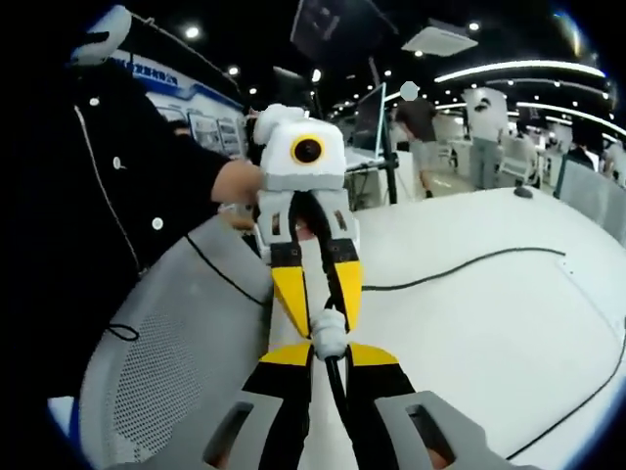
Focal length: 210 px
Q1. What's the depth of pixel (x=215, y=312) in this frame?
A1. 23.7 cm

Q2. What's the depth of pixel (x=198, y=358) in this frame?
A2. 17.3 cm

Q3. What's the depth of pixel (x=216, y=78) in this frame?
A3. 210.2 cm

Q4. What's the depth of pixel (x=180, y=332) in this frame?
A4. 17.5 cm

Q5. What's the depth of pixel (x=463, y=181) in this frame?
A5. 315.5 cm

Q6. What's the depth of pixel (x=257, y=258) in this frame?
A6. 40.0 cm

